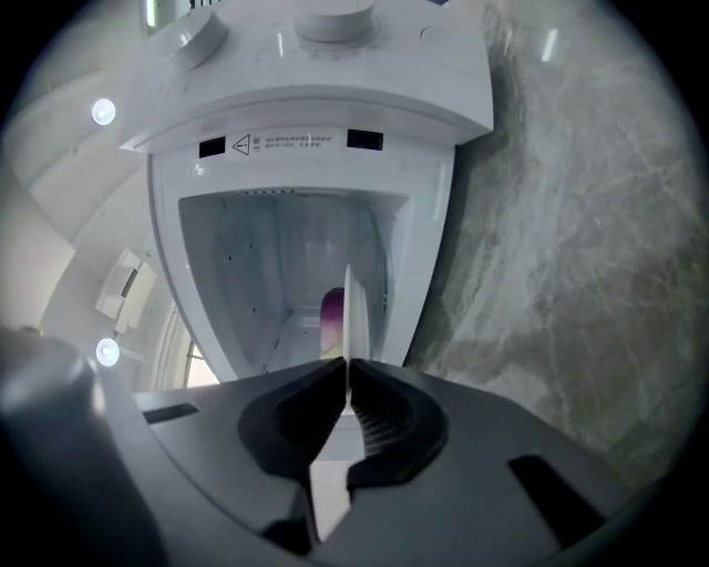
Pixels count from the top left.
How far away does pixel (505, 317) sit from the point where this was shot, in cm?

Looks like 7.8 cm.

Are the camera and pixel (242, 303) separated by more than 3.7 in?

Yes

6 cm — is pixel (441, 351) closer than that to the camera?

No

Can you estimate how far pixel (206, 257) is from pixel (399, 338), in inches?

Estimated: 7.9 in.

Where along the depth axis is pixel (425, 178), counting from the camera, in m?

About 0.097 m.

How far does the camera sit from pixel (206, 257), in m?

It's roughly 0.125 m from the lens.

